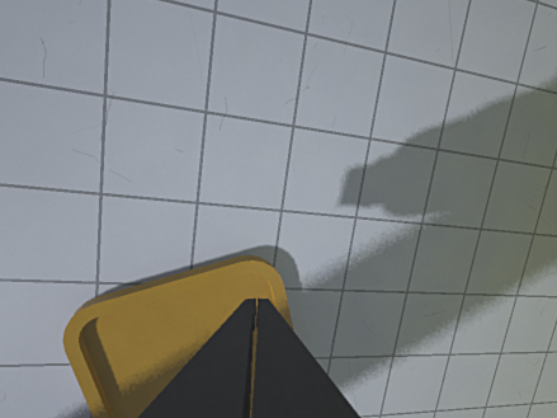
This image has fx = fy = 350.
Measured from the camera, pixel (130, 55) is 179 millimetres away.
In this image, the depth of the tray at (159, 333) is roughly 206 millimetres.
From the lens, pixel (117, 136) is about 184 millimetres away.
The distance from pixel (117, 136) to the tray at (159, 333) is 114 millimetres.
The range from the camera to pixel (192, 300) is 207 millimetres.
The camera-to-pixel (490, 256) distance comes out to 261 millimetres.
